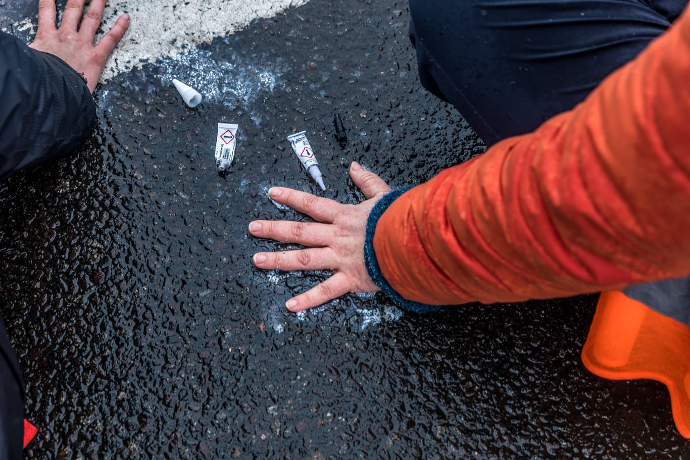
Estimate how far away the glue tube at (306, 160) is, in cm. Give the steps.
Endpoints: (299, 132), (323, 191)
Physical span ≈ 7.2 cm
Span in the image = √((323 - 299)² + (191 - 132)²) = 64 px
Focal length ≈ 900 px
Distance from the camera = focal length × physical span / span in the image = 900 × 7.2 / 64 = 101.2 cm
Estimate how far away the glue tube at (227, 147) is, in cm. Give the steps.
Endpoints: (227, 123), (222, 172)
Physical span ≈ 5.5 cm
Span in the image = √((227 - 222)² + (172 - 123)²) = 49 px
Distance from the camera = focal length × physical span / span in the image = 900 × 5.5 / 49 = 101.0 cm
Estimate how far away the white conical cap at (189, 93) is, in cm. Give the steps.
Endpoints: (173, 78), (199, 104)
Physical span ≈ 4.1 cm
Span in the image = √((199 - 173)² + (104 - 78)²) = 37 px
Distance from the camera = focal length × physical span / span in the image = 900 × 4.1 / 37 = 99.7 cm
